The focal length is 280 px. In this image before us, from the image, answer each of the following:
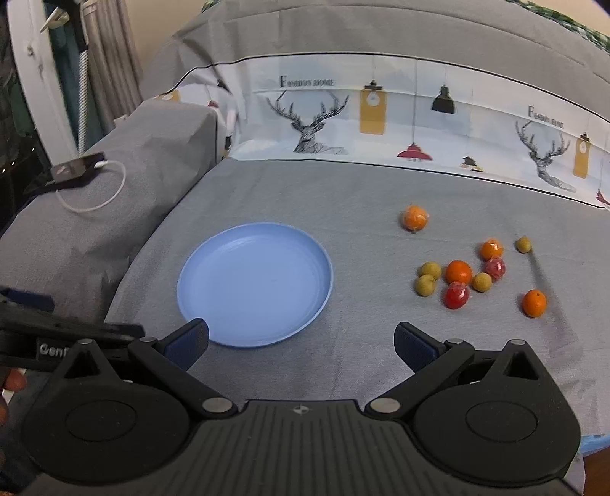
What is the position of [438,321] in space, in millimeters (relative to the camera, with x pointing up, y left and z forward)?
(-80, -164, 311)

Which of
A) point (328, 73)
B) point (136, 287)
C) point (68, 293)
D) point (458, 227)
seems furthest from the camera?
point (328, 73)

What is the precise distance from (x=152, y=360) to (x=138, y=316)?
1.036 feet

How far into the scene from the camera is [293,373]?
285 mm

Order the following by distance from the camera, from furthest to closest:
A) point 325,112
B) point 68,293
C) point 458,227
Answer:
point 325,112 > point 458,227 > point 68,293

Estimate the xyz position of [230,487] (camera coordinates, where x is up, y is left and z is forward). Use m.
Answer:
(-0.037, 0.012, 0.033)

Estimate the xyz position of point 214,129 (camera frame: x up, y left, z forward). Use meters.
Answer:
(0.259, 0.182, 0.525)

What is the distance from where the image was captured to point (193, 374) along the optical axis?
0.938 ft

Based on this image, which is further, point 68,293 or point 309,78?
point 309,78

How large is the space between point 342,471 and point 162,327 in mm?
345

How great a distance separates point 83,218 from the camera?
0.948ft

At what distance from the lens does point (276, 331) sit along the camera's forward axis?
1.031 ft

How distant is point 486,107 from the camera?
19.56 inches

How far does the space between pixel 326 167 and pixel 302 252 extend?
0.831 feet

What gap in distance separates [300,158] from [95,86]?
2.389ft

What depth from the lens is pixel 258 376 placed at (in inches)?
11.18

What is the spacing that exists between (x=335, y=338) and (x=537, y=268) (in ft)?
1.14

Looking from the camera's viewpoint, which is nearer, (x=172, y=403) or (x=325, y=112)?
(x=172, y=403)

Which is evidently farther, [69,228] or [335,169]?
[335,169]

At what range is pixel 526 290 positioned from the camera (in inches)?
12.59

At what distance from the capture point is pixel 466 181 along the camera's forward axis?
1.649 ft

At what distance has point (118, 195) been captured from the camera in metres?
0.34

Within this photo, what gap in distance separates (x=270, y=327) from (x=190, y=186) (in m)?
0.33
